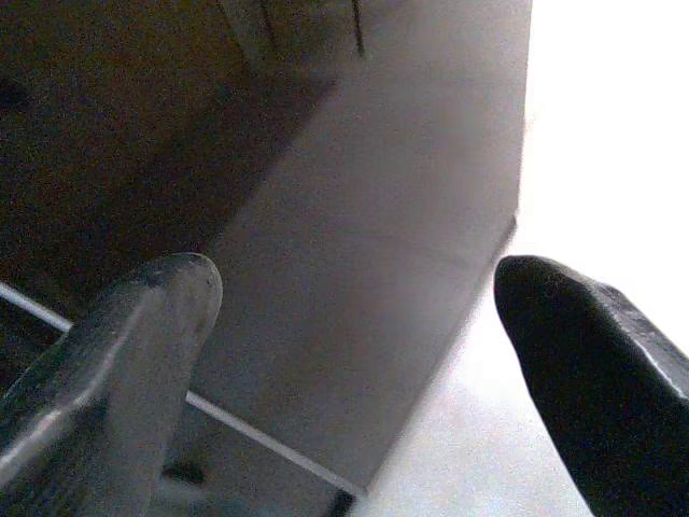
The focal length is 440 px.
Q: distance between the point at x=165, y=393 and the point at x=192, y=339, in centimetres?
1.5 centimetres
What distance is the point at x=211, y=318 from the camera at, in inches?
3.9 inches
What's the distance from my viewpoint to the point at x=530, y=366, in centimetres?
8.9 centimetres
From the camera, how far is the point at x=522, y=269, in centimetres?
9.1 centimetres
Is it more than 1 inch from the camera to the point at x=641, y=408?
yes
